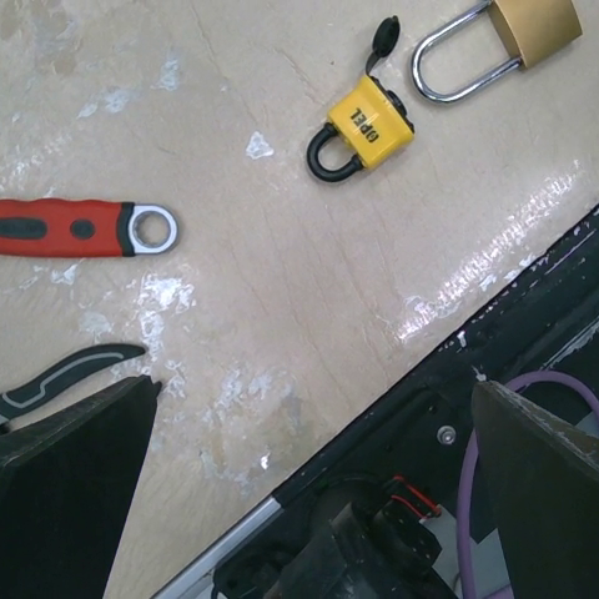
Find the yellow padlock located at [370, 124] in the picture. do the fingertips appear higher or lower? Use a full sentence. In the picture, the fingertips appear lower than the yellow padlock located at [370, 124].
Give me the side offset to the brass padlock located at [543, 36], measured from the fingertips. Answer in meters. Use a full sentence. The TCP must translate sideways to align with the brass padlock located at [543, 36], by 0.140m to the right.
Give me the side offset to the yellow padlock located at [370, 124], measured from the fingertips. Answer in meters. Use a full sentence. The TCP must translate sideways to align with the yellow padlock located at [370, 124], by 0.027m to the right.
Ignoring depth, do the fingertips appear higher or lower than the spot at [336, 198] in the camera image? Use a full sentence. The fingertips are lower in the camera image.
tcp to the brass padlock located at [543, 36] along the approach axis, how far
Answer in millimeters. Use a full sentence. To be level with the brass padlock located at [543, 36], the gripper must still advance 275mm.
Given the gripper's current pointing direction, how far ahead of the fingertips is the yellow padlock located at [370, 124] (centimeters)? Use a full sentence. The approach-axis offset between the TCP and the yellow padlock located at [370, 124] is 21.6cm.
